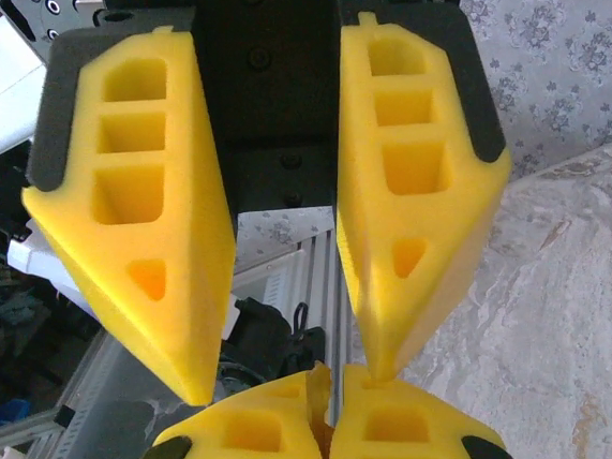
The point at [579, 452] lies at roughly 311 millimetres from the camera.
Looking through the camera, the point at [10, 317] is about 2471 millimetres away.
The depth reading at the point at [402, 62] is 81 millimetres.
